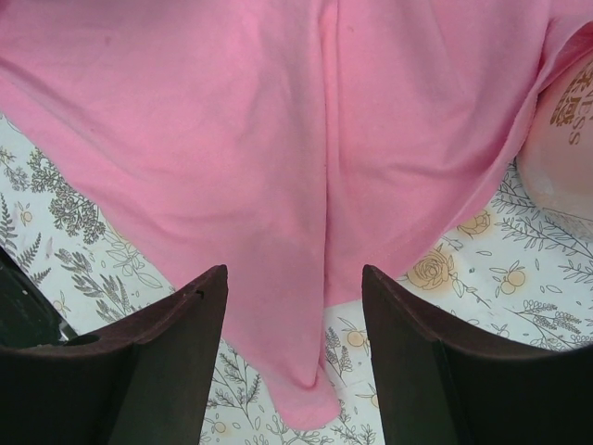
Q: Distance of the spot at (x=233, y=277) relative to the spot at (x=209, y=300), in m? Round it.
A: 0.13
Q: Distance of the spot at (x=476, y=361) relative to the spot at (x=309, y=347), in m? Round it.
A: 0.19
Q: Distance of the spot at (x=134, y=280) relative to the spot at (x=295, y=290), in m? Round it.
A: 0.13
Q: Of the spot at (x=134, y=280) and the spot at (x=476, y=361), which is a longer way from the camera?
A: spot at (x=134, y=280)
Q: From the viewpoint of this shot, is the spot at (x=309, y=347) under 0.11 m away?
A: nope
Q: Where along the depth axis is the spot at (x=236, y=216), counting from the camera, in m? Round it.
A: 0.24
